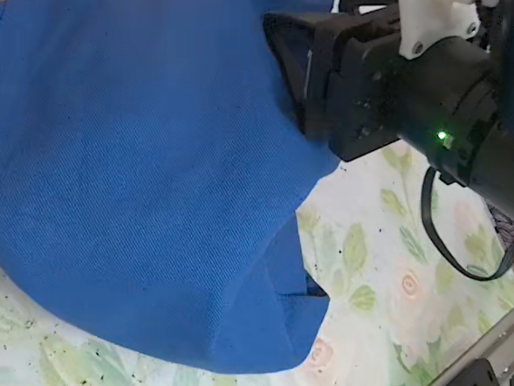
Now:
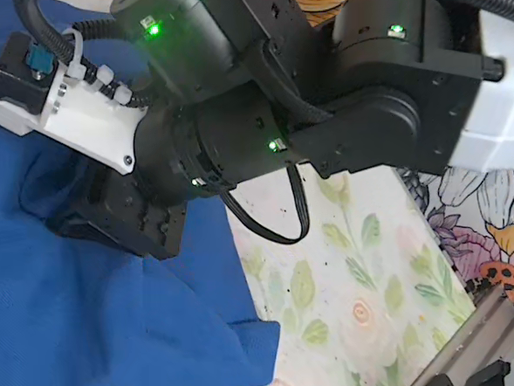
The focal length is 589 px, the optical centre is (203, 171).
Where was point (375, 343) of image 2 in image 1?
[420, 318]
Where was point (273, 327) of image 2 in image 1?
[324, 294]
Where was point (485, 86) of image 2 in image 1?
moved
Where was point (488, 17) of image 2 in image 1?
moved
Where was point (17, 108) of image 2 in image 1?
moved
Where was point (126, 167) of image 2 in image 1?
moved
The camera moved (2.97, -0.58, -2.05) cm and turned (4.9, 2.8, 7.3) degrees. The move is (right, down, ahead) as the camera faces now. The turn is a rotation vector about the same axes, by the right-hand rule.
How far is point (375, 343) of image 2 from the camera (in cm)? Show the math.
Same point in image 1: (420, 318)
Lens distortion: small, but non-square pixels can throw off triangulation
Estimated depth ≈ 61.4 cm
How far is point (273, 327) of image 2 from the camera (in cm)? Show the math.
Same point in image 1: (324, 294)
Lens distortion: small, but non-square pixels can throw off triangulation
Estimated depth ≈ 50.2 cm
